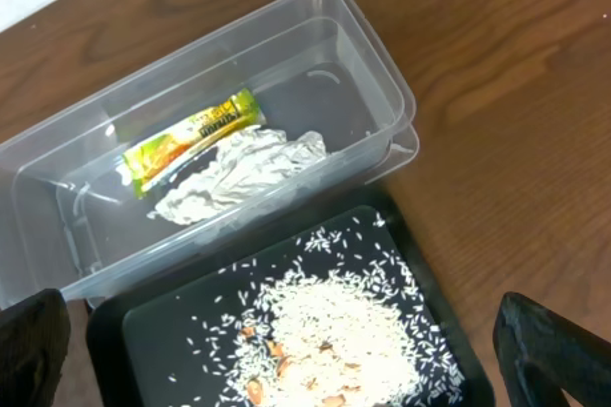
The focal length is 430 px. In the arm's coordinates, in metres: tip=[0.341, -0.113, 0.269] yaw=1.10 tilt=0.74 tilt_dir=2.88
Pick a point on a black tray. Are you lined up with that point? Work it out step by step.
Black tray: at (141, 326)
Where the gripper would land if it went straight down: (338, 308)
Error right in the picture ≈ -0.170 m
Error up in the picture ≈ -0.016 m
Picture right, in the arm's axes = (cos(yaw), sin(yaw)) = (cos(1.10), sin(1.10)) = (0.454, 0.891)
Picture up, in the arm's axes = (-sin(yaw), cos(yaw)) = (-0.891, 0.454)
Move = error right × picture right + error up × picture up = -0.170 × (0.454, 0.891) + (-0.016) × (-0.891, 0.454) = (-0.063, -0.159) m
Target = tip + move = (0.341, -0.113) + (-0.063, -0.159) = (0.278, -0.272) m
Distance to move = √((-0.063)² + (-0.159)²) = 0.171 m
Lined up (within 0.02 m)? 0.171 ≥ 0.02, so no
